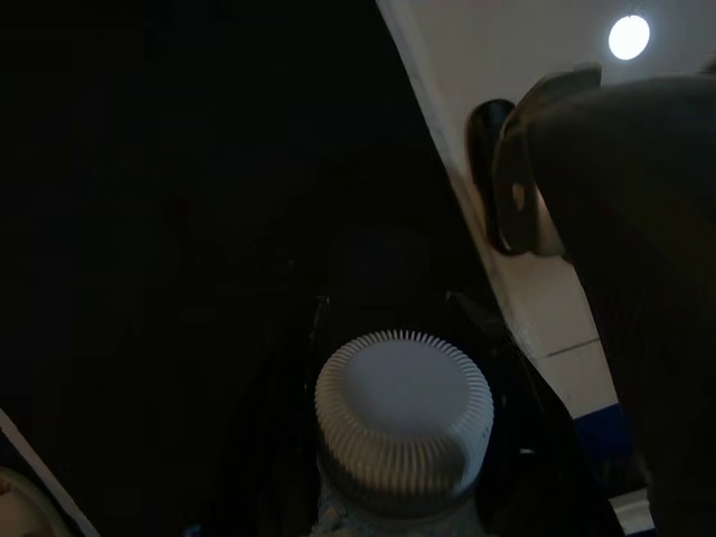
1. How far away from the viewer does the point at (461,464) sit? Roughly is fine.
7 cm.
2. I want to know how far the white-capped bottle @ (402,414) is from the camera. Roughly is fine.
7 cm.
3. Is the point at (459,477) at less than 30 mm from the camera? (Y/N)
N.
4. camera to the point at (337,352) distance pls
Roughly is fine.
7 cm.
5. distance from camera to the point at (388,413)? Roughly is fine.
7 cm.
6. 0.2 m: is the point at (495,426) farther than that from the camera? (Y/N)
N.
